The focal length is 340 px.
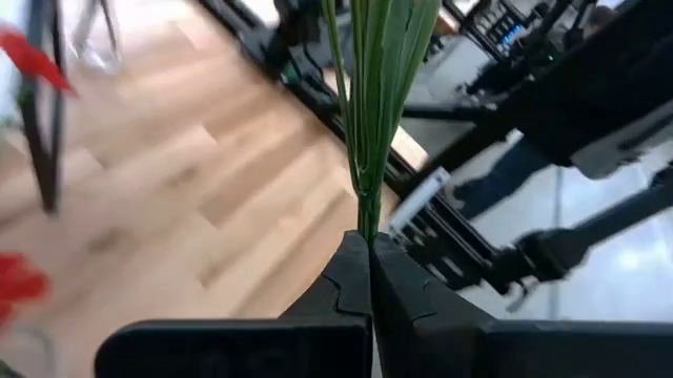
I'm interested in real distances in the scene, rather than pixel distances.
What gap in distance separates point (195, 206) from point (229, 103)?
0.668 ft

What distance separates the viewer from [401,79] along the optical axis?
0.105 meters

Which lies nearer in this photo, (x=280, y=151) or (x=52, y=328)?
(x=52, y=328)

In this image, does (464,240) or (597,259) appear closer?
(464,240)

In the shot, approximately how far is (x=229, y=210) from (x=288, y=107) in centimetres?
25.3

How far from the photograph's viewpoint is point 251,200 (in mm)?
499

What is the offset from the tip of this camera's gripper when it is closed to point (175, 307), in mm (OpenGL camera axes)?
(-193, -110, -268)

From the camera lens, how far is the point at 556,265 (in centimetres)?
58.2

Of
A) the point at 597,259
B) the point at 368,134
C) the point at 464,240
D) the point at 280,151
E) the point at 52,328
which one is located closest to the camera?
the point at 368,134

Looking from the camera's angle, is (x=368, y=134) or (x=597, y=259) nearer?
(x=368, y=134)

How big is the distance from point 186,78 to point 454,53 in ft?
9.084

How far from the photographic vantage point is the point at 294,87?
0.657m

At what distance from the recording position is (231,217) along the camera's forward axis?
0.469 metres

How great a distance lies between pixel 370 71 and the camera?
103mm

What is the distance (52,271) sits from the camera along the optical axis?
33.5cm

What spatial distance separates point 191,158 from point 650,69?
23.69 inches

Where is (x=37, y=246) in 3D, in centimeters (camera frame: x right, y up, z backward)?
(-30.3, -5.5, -33.8)

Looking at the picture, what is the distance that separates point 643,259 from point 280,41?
4.012m

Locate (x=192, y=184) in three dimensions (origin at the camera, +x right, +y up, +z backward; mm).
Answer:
(-199, 10, -463)

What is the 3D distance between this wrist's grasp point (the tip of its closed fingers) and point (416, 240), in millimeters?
621

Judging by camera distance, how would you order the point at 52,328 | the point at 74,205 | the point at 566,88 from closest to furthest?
the point at 52,328, the point at 74,205, the point at 566,88

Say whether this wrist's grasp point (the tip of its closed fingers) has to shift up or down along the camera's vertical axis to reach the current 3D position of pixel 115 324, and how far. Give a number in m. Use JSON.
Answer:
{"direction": "down", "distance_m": 0.116}

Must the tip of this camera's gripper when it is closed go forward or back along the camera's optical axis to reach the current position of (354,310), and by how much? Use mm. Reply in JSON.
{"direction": "back", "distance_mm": 49}

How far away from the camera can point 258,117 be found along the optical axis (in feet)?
1.916

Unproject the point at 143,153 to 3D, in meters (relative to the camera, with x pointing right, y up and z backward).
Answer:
(-0.257, 0.050, -0.445)

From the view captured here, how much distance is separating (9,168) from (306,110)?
436 mm

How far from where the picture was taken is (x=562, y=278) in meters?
0.593
